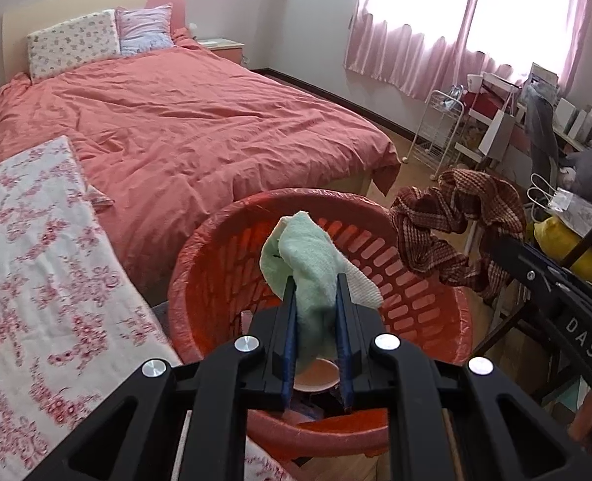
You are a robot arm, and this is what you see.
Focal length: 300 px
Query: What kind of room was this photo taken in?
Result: It was taken in a bedroom.
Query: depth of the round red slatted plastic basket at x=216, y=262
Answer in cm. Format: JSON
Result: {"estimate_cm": 30.2}
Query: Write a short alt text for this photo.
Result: A black robotic gripper holds a pale green cloth over a round red slatted basket beside a bed.
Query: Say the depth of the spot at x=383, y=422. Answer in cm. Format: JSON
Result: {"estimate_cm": 19.5}
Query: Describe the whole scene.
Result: A black gripper holds a pale green cloth above a round, reddish slatted basket, with a brown plaid piece of fabric hanging to the right. Behind it is a bed with coral-pink bedding and patterned pillows, and a white cloth with a red floral print lies at the left. Pink curtains hang at a bright window in the background, near a cluttered area with a white rack.
